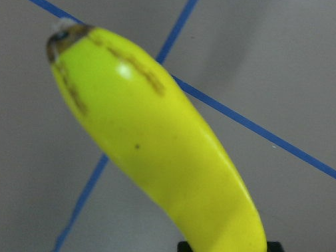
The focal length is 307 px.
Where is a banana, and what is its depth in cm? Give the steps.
Position in the image: (170, 152)
Opposite edges: (123, 171), (196, 111)
Apparent size = √((196 - 123)² + (171 - 111)²) = 94 px
Physical size ≈ 3.7 cm
Depth = focal length · physical size / apparent size = 307 · 3.7 / 94 = 12.1 cm
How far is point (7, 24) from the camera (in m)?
0.365
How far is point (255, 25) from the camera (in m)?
0.370
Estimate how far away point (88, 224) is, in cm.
40.3
